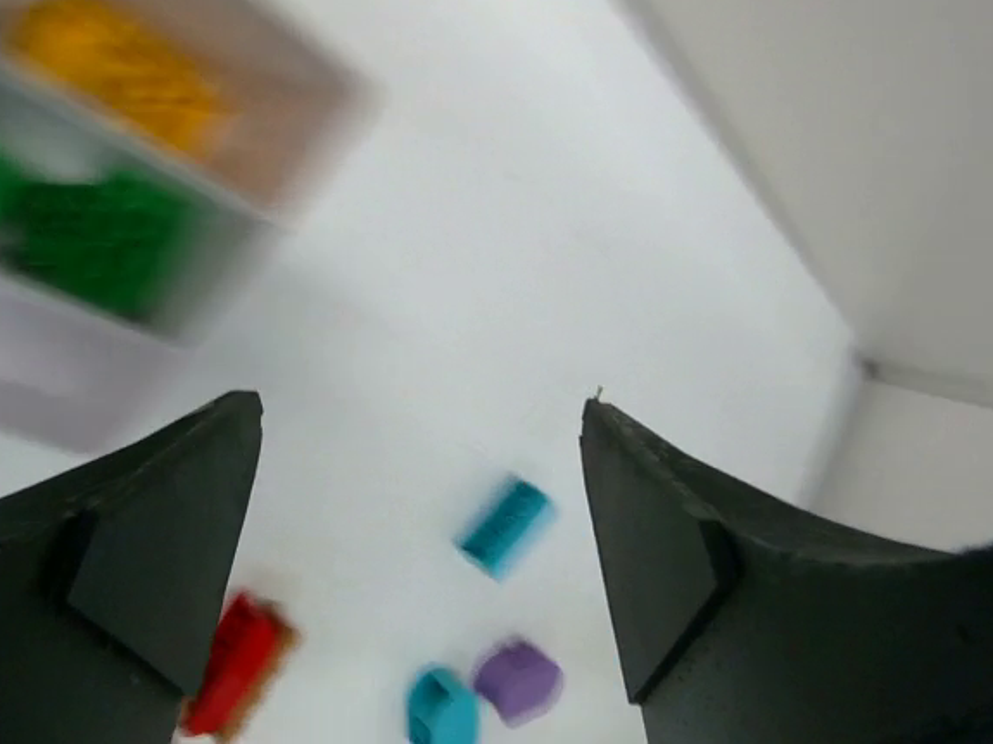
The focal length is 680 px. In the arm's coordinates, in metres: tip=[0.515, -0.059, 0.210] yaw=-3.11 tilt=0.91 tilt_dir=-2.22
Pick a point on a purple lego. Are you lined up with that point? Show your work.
Purple lego: pixel (518, 679)
Spot straight below the gripper: (153, 296)
Gap right in the image ~ 0.213 m
Gap up in the image ~ -0.290 m
Image right, in the arm's axes = (cos(yaw), sin(yaw)) = (cos(-3.11), sin(-3.11)) = (-1.000, -0.032)
Image up, in the arm's axes = (-sin(yaw), cos(yaw)) = (0.032, -1.000)
Move = gap right * image right + gap up * image up = 0.213 * (-1.000, -0.032) + (-0.290) * (0.032, -1.000) = (-0.222, 0.283) m
New position = tip + move = (0.515, -0.059) + (-0.222, 0.283) = (0.293, 0.224) m
Distance to move = sqrt((-0.222)**2 + 0.283**2) = 0.360 m
Lined up (within 0.02 m)? 0.360 >= 0.02, so no
